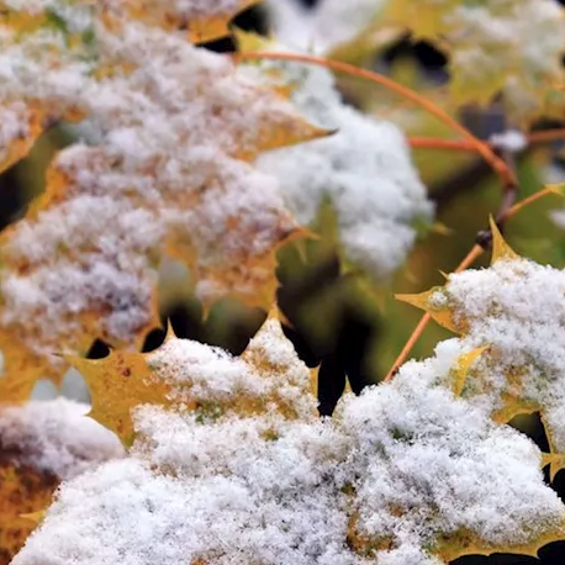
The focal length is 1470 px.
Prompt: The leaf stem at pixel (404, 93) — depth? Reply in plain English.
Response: The leaf stem at pixel (404, 93) appears at a camera distance of 276 mm.

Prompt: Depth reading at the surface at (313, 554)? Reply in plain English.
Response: The surface at (313, 554) is at a depth of 200 mm.

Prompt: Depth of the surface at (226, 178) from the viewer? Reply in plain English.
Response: From the viewpoint of this photo, the surface at (226, 178) is 242 mm away.

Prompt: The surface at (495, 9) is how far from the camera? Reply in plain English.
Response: From where the picture was taken, the surface at (495, 9) is about 298 mm away.

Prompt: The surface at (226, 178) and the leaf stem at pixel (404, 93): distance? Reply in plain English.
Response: The actual distance between the surface at (226, 178) and the leaf stem at pixel (404, 93) is close to 50 mm.

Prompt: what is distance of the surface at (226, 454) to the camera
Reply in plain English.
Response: The camera sees the surface at (226, 454) at a depth of 204 mm.

